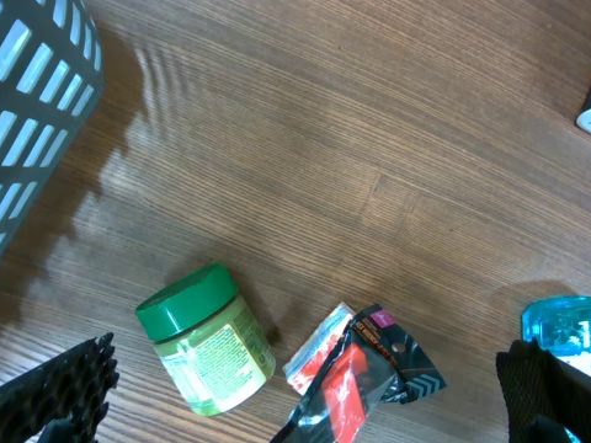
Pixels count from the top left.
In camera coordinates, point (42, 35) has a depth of 168 mm.
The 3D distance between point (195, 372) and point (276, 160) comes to 161 mm.
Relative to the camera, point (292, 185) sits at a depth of 314 mm.
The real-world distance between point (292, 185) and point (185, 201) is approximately 82 mm.
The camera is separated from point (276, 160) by 311 mm.
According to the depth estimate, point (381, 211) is 325 mm from the camera.
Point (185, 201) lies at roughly 304 mm from the camera.
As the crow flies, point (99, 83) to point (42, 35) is 93 mm.
